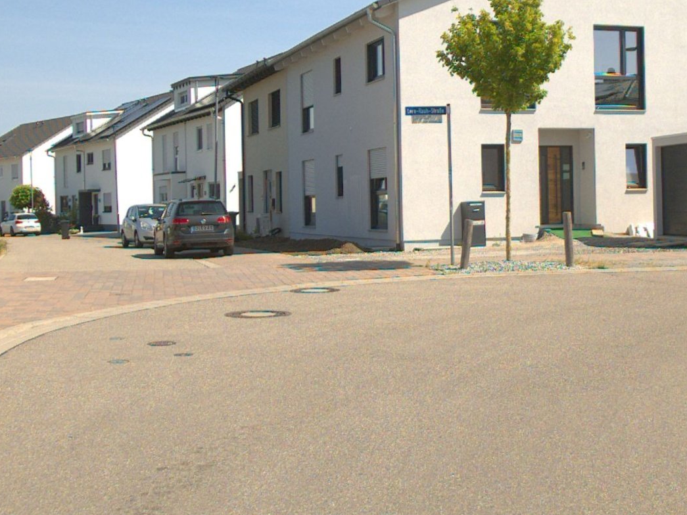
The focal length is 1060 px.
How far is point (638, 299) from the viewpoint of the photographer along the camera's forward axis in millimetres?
14564

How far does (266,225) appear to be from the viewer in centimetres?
3827

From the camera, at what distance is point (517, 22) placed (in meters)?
18.5

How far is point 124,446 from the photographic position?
261 inches

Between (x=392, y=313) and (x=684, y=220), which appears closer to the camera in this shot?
(x=392, y=313)

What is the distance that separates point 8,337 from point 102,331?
1018mm

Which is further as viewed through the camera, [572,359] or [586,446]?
[572,359]

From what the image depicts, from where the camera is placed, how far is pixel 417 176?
2687 cm

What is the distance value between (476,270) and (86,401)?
1183cm

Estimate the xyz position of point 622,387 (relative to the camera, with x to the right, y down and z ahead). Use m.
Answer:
(2.22, 0.99, 8.40)

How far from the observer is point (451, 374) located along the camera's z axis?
29.6ft

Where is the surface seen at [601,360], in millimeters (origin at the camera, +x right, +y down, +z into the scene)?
(2375, 902, 9714)

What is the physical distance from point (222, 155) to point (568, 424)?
45964mm

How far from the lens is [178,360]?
9869mm

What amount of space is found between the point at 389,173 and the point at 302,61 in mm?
9254

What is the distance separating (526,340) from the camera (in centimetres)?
1093

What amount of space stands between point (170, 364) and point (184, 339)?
1526 millimetres

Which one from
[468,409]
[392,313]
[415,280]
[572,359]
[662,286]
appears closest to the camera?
[468,409]

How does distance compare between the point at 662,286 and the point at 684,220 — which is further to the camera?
the point at 684,220

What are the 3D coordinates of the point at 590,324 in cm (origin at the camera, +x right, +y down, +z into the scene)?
(285, 74, 1221)

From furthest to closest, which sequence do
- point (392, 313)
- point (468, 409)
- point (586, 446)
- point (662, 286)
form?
point (662, 286) > point (392, 313) > point (468, 409) > point (586, 446)

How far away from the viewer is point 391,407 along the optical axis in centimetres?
773

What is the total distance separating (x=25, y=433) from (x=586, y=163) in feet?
78.5
